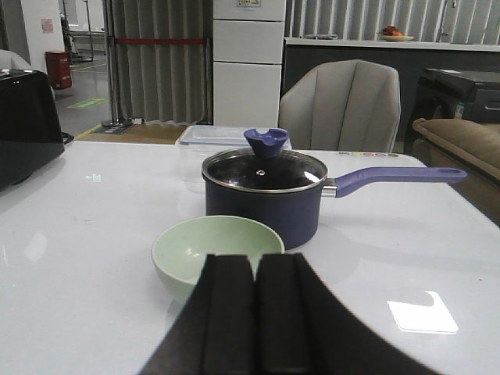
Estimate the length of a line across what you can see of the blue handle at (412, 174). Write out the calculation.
Physical span ≈ 16.4 cm
Edge pixels: (336, 184), (458, 169)
Span in the image = √((458 - 336)² + (184 - 169)²) = 123 px
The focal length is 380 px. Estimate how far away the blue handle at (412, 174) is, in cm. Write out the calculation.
Distance from the camera = focal length · physical span / span in the image = 380 · 16.4 / 123 = 50.7 cm
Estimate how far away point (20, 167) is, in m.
0.67
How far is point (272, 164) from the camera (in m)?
0.52
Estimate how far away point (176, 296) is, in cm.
37.3
